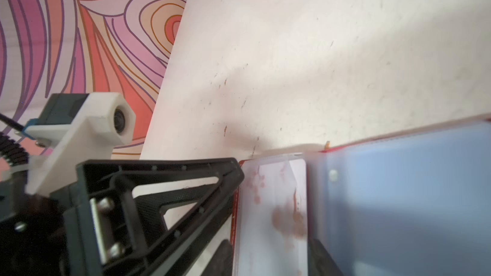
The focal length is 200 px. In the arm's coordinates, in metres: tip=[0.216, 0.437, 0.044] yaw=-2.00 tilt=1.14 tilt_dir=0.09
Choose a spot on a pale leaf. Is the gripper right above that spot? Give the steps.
Pale leaf: at (271, 220)
Going straight down, the gripper lands at: (296, 247)
Offset right in the image ≈ -0.016 m
Offset up in the image ≈ 0.014 m
Image right, in the arm's axes = (cos(yaw), sin(yaw)) = (cos(-2.00), sin(-2.00)) = (-0.416, -0.909)
Image up, in the arm's axes = (-sin(yaw), cos(yaw)) = (0.909, -0.416)
Move = offset right × image right + offset up × image up = -0.016 × (-0.416, -0.909) + 0.014 × (0.909, -0.416) = (0.019, 0.009) m
New position = tip + move = (0.216, 0.437) + (0.019, 0.009) = (0.235, 0.446) m
Length of the move = √(0.019² + 0.009²) = 0.021 m
Lined up (within 0.02 m)? 0.021 ≥ 0.02, so no
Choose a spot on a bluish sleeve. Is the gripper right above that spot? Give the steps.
Bluish sleeve: at (428, 204)
Going straight down, the gripper lands at: (296, 247)
Offset right in the image ≈ 0.062 m
Offset up in the image ≈ 0.015 m
Image right, in the arm's axes = (cos(yaw), sin(yaw)) = (cos(-2.00), sin(-2.00)) = (-0.416, -0.909)
Image up, in the arm's axes = (-sin(yaw), cos(yaw)) = (0.909, -0.416)
Move = offset right × image right + offset up × image up = 0.062 × (-0.416, -0.909) + 0.015 × (0.909, -0.416) = (-0.012, -0.063) m
New position = tip + move = (0.216, 0.437) + (-0.012, -0.063) = (0.204, 0.374) m
Length of the move = √((-0.012)² + (-0.063)²) = 0.064 m
Lined up (within 0.02 m)? 0.064 ≥ 0.02, so no
